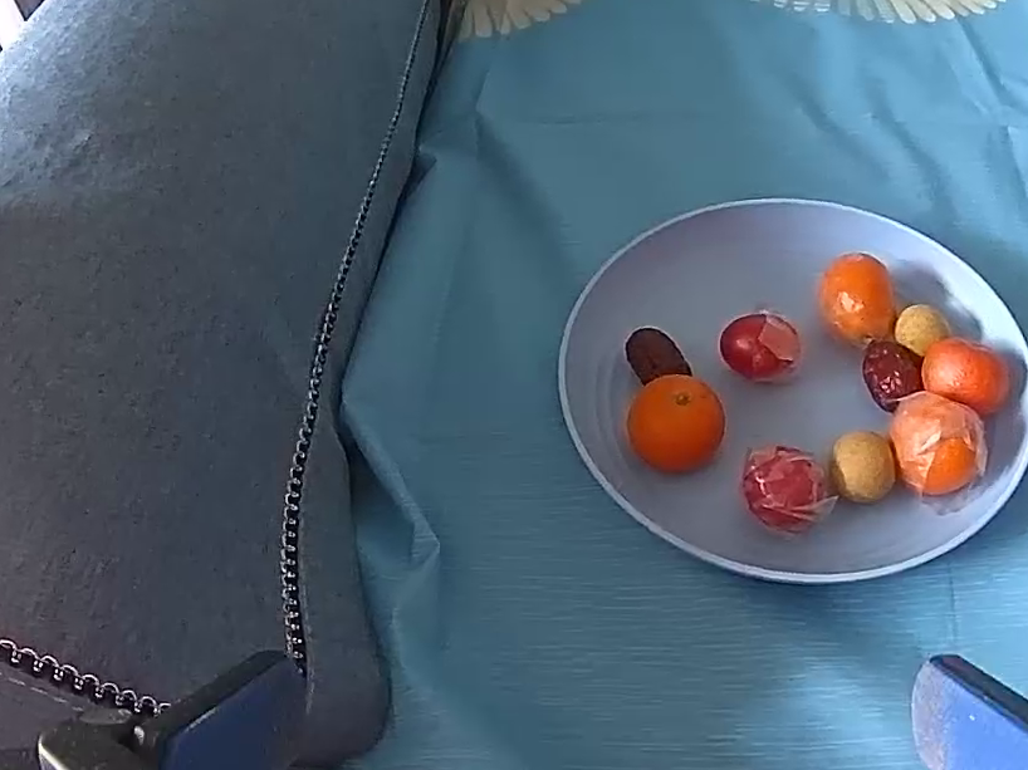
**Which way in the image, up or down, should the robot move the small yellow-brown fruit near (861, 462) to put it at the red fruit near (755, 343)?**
up

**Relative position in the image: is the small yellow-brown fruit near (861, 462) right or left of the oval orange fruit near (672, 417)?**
right

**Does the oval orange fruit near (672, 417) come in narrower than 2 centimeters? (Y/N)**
N

